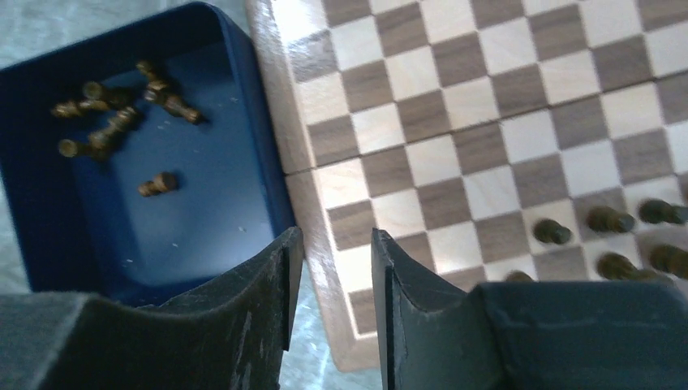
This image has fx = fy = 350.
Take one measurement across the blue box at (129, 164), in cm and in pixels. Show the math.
Actual size ~ 18.9 cm
Opposite edges: (7, 195), (271, 129)
Apparent size = sqrt((271 - 7)**2 + (195 - 129)**2) = 272 px
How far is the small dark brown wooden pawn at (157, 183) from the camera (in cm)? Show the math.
Actual size ~ 3.0 cm
Opposite edges: (138, 190), (176, 178)
Apparent size = sqrt((176 - 138)**2 + (190 - 178)**2) = 40 px
Distance = focal length * actual size / apparent size = 350 * 3.0 / 40 = 26.2 cm
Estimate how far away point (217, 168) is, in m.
0.28
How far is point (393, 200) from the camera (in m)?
0.23
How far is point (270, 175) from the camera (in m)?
0.22
